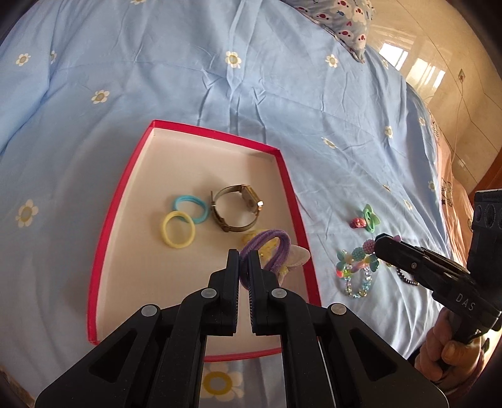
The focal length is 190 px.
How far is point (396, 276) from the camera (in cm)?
25.2
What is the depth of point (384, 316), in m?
0.188
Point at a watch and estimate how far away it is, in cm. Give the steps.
Position in the image: (253, 203)
Edge pixels: (212, 214), (262, 202)
Size in pixels = √((262 − 212)² + (214 − 202)²) = 51 px
Real size ≈ 6.1 cm
Distance = focal length × real size ÷ size in pixels = 190 × 6.1 ÷ 51 = 22.7 cm
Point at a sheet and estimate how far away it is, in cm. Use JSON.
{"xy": [211, 62], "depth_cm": 35.8}
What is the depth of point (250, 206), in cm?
24.3
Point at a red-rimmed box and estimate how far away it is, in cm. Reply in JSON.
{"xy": [176, 159], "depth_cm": 25.2}
